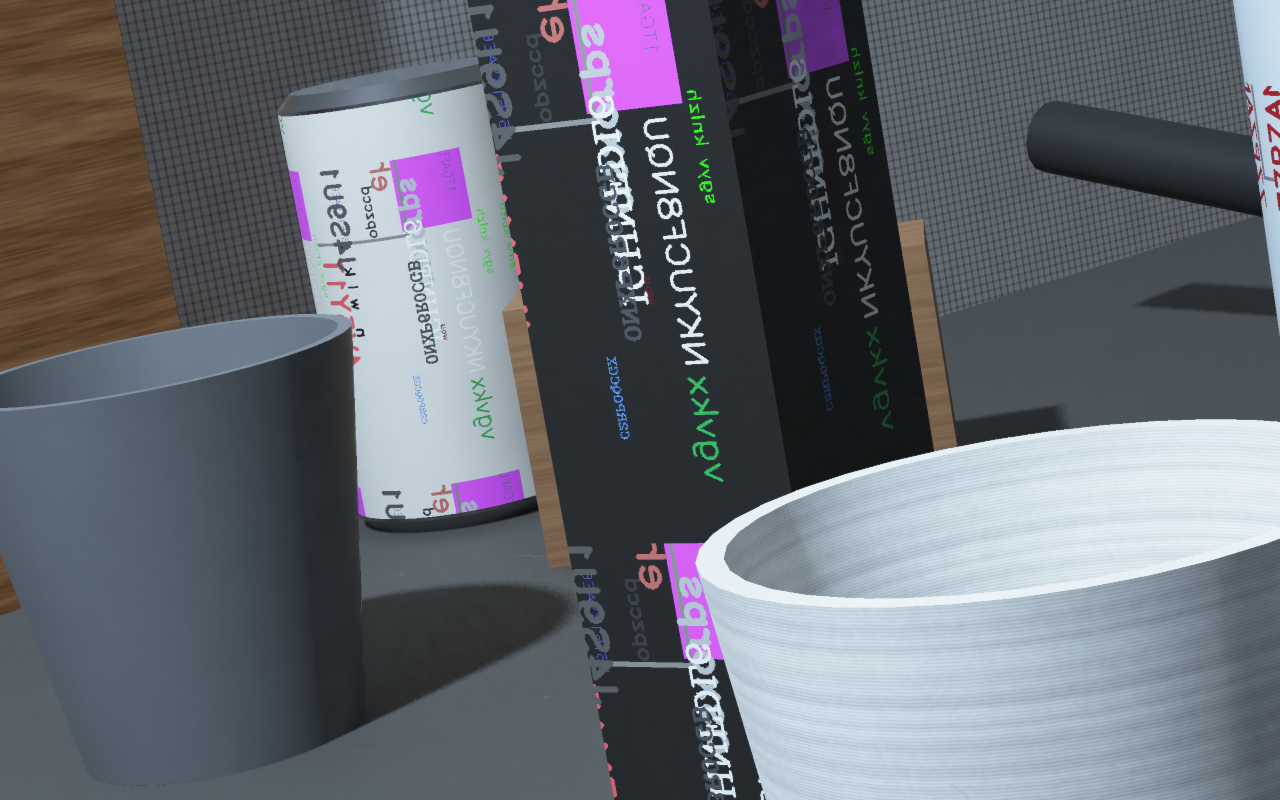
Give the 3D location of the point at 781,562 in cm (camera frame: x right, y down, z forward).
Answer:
(1.6, 1.8, 33.6)

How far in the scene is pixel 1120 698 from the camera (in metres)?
0.285

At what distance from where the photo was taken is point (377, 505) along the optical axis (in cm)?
82.7

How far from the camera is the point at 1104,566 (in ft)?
1.143

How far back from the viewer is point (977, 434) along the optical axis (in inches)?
32.44

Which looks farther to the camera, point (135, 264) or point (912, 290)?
point (135, 264)

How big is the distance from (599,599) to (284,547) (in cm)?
16.9

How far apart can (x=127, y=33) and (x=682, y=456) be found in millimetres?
2758

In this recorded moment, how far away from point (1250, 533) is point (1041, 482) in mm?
25

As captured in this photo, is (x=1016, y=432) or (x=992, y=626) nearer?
(x=992, y=626)

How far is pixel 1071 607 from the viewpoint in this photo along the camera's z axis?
0.282m

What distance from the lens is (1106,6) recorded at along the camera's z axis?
3733mm

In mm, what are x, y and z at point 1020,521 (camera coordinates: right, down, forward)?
(44, 14, 350)

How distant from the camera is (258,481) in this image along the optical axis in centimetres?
60.9

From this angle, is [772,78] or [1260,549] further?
[772,78]

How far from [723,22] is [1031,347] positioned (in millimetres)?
524

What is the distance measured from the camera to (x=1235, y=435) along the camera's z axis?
33.7 cm
